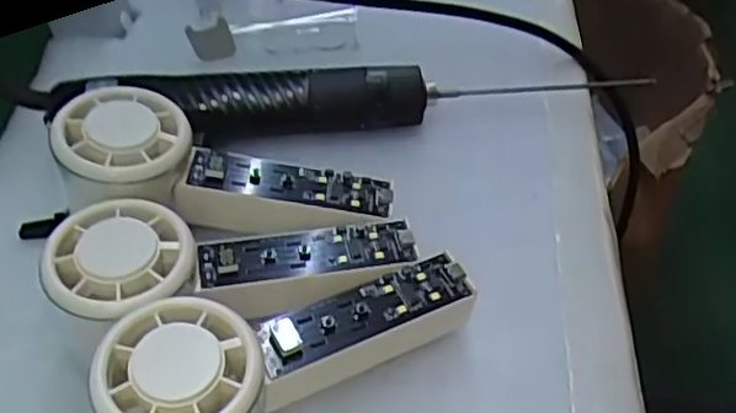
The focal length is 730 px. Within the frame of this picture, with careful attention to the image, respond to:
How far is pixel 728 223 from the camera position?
141.2 centimetres

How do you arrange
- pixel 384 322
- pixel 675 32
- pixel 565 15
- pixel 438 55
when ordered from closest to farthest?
pixel 384 322 → pixel 438 55 → pixel 565 15 → pixel 675 32

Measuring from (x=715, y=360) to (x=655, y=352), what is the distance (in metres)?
0.145

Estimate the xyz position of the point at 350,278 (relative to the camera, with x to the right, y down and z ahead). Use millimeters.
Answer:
(-8, 30, 311)

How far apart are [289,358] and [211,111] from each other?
0.531ft

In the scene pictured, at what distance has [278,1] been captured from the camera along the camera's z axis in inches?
16.35

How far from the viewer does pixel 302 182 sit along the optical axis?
1.101ft

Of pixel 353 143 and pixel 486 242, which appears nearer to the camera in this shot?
pixel 486 242

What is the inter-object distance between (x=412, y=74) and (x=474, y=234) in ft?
0.318

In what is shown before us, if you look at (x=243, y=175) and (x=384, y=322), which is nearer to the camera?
(x=384, y=322)

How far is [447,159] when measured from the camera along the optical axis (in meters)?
0.381

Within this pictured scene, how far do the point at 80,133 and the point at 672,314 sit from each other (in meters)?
1.374

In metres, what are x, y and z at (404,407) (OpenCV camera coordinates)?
(0.015, 0.082, 0.299)

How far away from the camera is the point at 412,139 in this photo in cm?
40.1

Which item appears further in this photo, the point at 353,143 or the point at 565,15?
the point at 565,15

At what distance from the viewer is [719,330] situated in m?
1.481

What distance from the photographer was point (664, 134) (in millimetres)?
879

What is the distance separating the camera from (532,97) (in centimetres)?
41.1

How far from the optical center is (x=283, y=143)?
0.405 meters

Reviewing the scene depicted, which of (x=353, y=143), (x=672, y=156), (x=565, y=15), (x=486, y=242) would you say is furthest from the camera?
(x=672, y=156)

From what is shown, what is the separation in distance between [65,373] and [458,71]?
0.965 ft

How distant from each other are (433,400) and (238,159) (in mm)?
136

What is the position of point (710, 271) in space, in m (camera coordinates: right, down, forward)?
(0.672, 0.127, 1.438)
